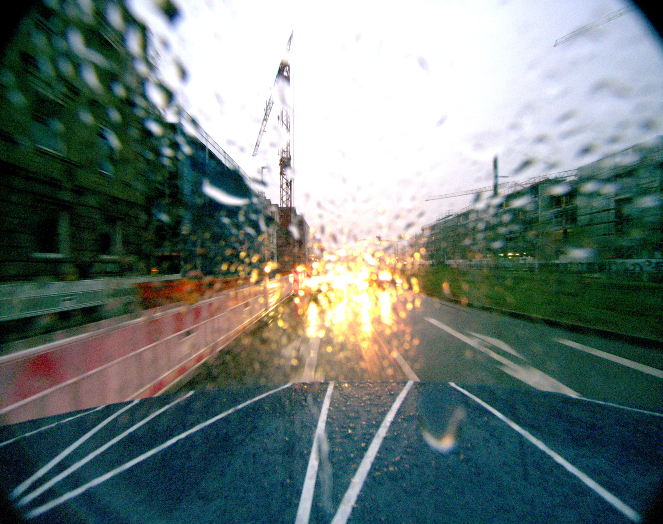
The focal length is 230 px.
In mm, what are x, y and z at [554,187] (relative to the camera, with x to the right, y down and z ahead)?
(45715, -15778, 48069)

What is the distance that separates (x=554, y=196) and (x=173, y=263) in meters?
67.6

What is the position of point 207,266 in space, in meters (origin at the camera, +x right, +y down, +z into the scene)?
(-9.48, 0.11, 17.65)

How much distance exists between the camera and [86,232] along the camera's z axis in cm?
896

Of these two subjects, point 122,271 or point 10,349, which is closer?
point 10,349

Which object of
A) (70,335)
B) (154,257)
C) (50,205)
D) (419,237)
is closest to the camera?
(70,335)

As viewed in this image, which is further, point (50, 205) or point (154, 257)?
point (154, 257)

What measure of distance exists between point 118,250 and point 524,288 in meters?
22.5

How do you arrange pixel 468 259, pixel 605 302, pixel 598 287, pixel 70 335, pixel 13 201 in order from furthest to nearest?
pixel 468 259 → pixel 598 287 → pixel 605 302 → pixel 13 201 → pixel 70 335

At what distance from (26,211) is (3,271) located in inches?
75.1

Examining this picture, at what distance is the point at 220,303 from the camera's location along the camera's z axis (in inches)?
227

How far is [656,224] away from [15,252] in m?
62.1

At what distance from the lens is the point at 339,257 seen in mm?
11067

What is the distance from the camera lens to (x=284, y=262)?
23583 mm

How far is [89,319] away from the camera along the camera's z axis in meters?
7.01

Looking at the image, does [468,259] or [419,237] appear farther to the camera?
[468,259]

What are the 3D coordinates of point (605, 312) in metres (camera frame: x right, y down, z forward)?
(8.27, 1.46, 7.05)

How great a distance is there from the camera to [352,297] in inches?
453

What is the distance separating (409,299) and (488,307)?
304 cm

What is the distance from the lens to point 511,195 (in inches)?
2384

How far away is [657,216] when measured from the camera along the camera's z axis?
109 feet

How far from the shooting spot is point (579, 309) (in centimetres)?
757

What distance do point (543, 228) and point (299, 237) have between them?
58.0m
